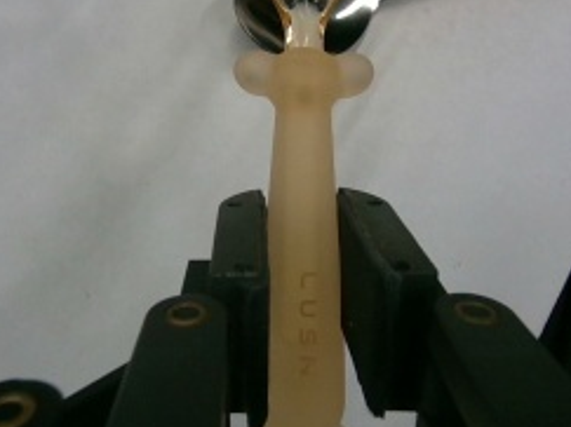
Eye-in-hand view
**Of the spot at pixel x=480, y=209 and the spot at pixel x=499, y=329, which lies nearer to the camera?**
spot at pixel x=499, y=329

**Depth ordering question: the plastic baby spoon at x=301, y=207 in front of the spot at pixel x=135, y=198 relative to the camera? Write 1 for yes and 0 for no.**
1

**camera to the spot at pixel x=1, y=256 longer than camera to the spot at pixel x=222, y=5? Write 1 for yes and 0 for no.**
0

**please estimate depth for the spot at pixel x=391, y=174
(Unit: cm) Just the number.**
17.1

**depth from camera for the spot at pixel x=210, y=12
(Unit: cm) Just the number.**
16.9

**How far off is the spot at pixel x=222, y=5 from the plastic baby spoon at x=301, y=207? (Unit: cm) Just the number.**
11.2

